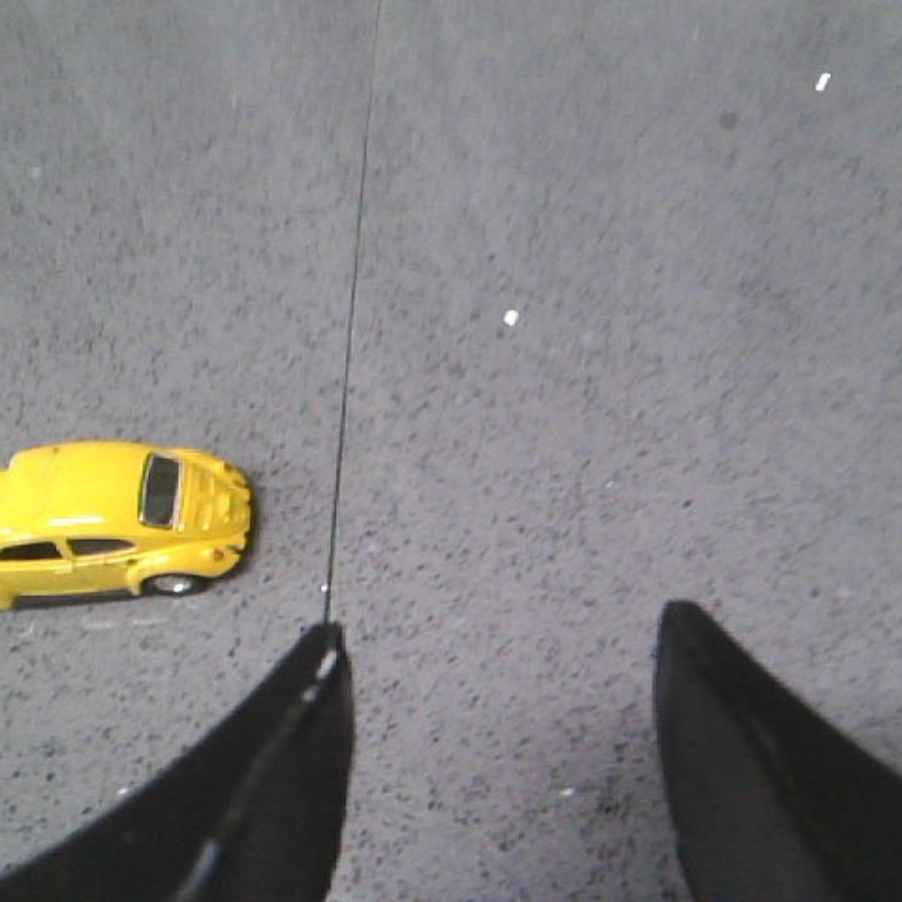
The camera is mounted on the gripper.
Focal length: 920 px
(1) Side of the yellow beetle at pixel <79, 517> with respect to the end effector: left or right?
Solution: left
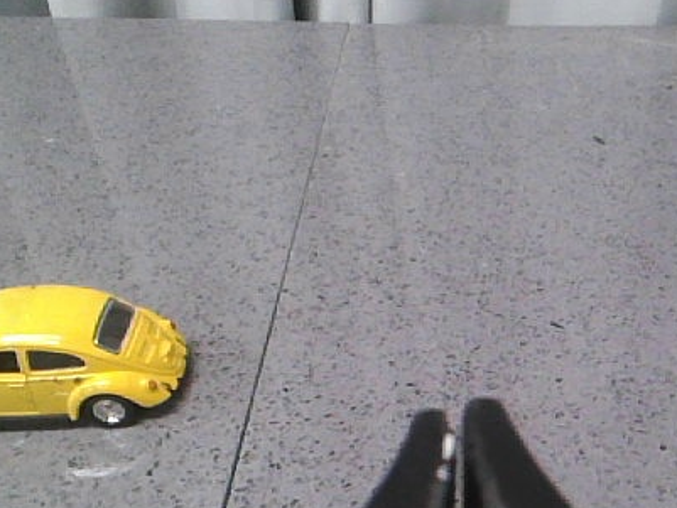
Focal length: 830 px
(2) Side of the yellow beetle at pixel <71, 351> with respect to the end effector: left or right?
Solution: left
